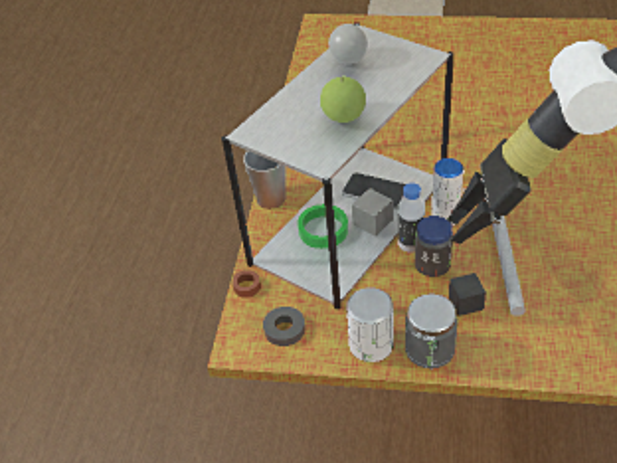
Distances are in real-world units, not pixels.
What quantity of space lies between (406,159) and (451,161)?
0.740 feet

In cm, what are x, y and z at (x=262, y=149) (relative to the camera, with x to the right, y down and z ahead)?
(-7.0, -12.7, 124.3)

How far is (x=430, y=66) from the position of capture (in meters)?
1.365

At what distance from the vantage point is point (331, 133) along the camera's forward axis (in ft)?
4.126

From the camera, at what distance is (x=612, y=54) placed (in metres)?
0.824

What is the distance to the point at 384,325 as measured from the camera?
1.240m

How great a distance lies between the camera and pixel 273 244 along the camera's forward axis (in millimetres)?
1502

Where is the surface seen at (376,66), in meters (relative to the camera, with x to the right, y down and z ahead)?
(0.120, -0.284, 1.377)

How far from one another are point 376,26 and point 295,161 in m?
0.917

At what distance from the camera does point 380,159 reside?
1649 millimetres

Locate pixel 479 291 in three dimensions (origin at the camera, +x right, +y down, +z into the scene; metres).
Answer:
(0.291, 0.102, 1.330)

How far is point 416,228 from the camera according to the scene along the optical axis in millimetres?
1426

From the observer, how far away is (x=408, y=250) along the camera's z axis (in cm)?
146.7

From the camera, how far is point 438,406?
1.974m
